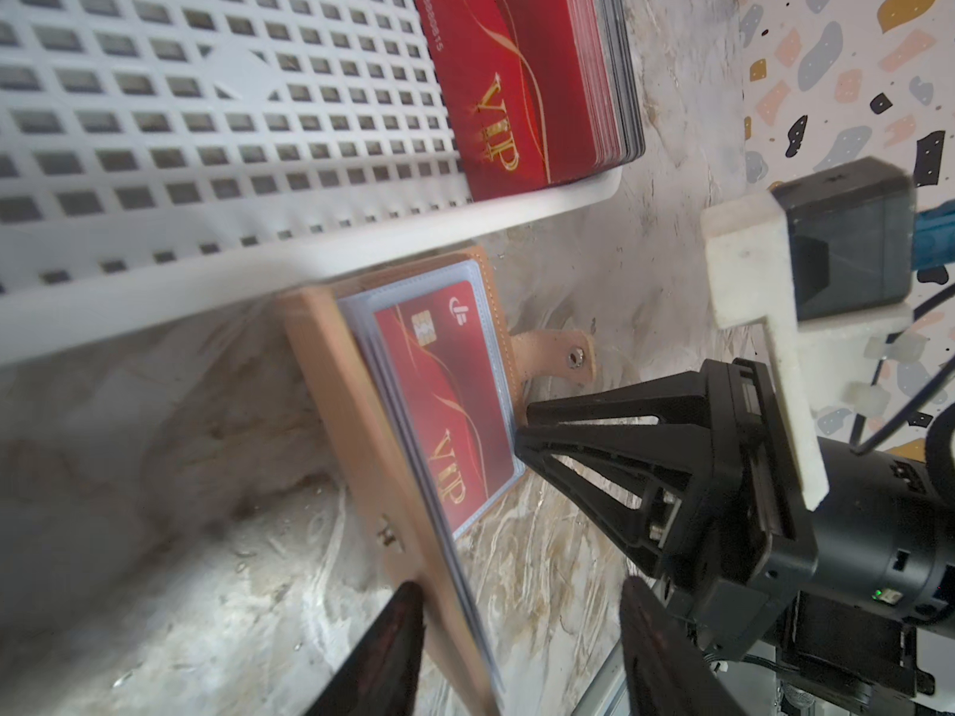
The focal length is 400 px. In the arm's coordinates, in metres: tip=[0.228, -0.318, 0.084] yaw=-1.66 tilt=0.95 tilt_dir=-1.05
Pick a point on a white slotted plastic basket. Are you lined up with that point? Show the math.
White slotted plastic basket: pixel (141, 124)
Where the gripper would land if lowered straight down: (373, 529)
Gap right in the picture ≈ -0.061 m
Gap up in the picture ≈ 0.105 m
Picture right, in the arm's axes = (cos(yaw), sin(yaw)) = (cos(-1.66), sin(-1.66)) = (-0.089, -0.996)
Picture up, in the arm's axes = (-sin(yaw), cos(yaw)) = (0.996, -0.089)
Move = gap right × picture right + gap up × picture up = -0.061 × (-0.089, -0.996) + 0.105 × (0.996, -0.089) = (0.110, 0.051) m
Target = tip + move = (0.228, -0.318) + (0.110, 0.051) = (0.338, -0.267) m
Length of the move = √(0.110² + 0.051²) = 0.121 m
Lined up (within 0.02 m)? 0.121 ≥ 0.02, so no
